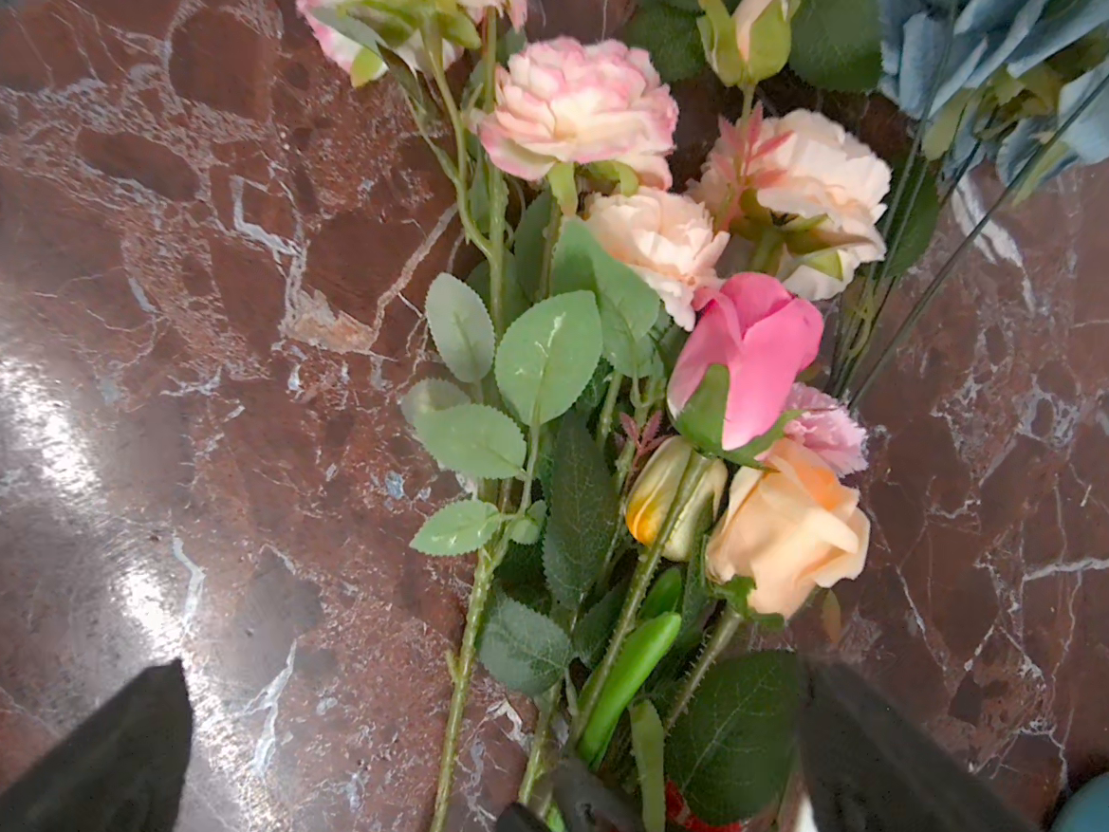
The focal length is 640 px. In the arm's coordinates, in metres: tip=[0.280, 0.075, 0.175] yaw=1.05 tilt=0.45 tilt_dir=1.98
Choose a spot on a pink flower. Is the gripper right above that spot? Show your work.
Pink flower: pixel (582, 100)
Where the gripper would land: (376, 423)
Gap right in the picture ≈ 0.060 m
Gap up in the picture ≈ 0.107 m
Picture right, in the arm's axes = (cos(yaw), sin(yaw)) = (cos(1.05), sin(1.05)) = (0.498, 0.867)
Picture up, in the arm's axes = (-sin(yaw), cos(yaw)) = (-0.867, 0.498)
Move = gap right * picture right + gap up * picture up = 0.060 * (0.498, 0.867) + 0.107 * (-0.867, 0.498) = (-0.063, 0.105) m
Goal = tip + move = (0.280, 0.075) + (-0.063, 0.105) = (0.217, 0.180) m
Length of the move = sqrt((-0.063)^2 + 0.105^2) = 0.122 m
Lined up (within 0.02 m)? 0.122 >= 0.02, so no
